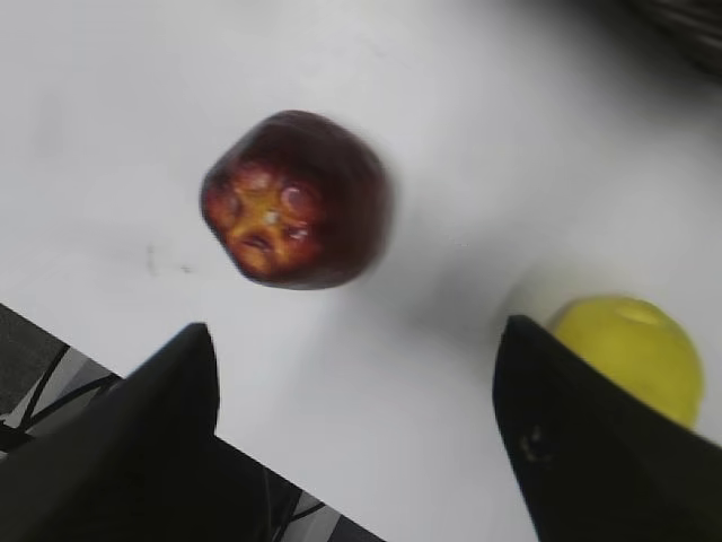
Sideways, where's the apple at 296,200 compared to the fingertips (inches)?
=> 0.8 in to the left
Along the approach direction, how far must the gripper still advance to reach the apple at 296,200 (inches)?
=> 3.1 in
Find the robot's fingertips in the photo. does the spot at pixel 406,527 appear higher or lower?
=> lower
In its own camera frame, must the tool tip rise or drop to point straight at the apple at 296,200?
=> up
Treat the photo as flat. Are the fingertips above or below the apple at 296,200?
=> below
